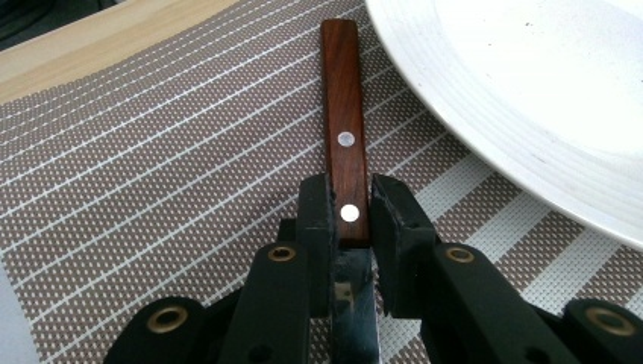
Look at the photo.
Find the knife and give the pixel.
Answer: x=345, y=152
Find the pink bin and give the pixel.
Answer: not in view
